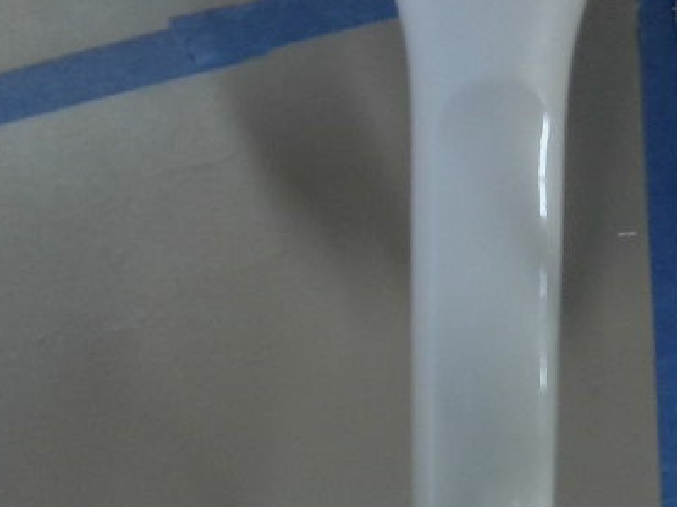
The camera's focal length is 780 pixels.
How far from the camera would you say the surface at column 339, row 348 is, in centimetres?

I'd say 21.2 cm.

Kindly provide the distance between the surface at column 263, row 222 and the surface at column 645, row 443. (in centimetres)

Close to 14.3 cm.

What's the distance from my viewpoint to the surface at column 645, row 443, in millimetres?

Its depth is about 239 mm.

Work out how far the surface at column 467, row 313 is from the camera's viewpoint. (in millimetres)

The surface at column 467, row 313 sits about 124 mm away.

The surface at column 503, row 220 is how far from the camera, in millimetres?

Estimated at 121 mm.

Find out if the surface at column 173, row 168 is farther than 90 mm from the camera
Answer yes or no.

yes

